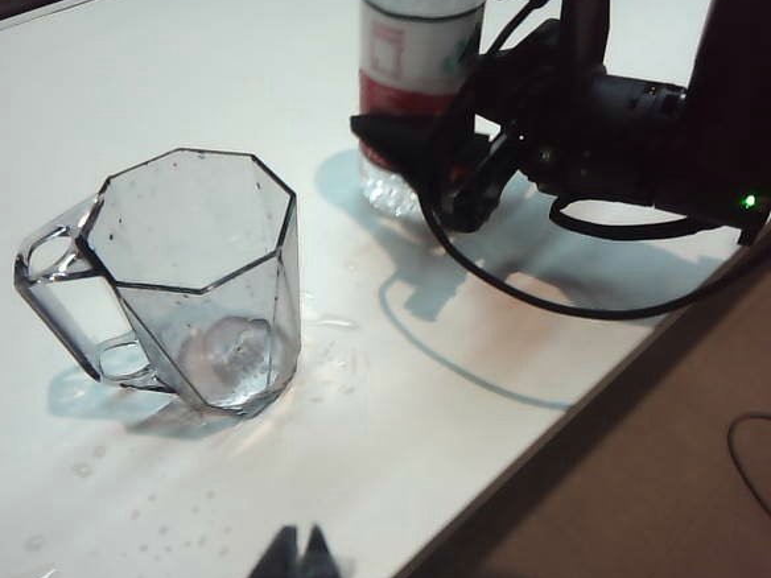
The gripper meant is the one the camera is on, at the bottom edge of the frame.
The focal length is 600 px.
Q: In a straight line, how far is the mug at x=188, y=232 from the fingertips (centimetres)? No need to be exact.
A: About 21 cm
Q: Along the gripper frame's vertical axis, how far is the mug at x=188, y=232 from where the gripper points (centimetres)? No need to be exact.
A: Down by 2 cm
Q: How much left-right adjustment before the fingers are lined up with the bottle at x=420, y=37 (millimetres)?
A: Right by 35 mm
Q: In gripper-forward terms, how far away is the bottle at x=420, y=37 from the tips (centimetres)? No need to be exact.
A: About 24 cm
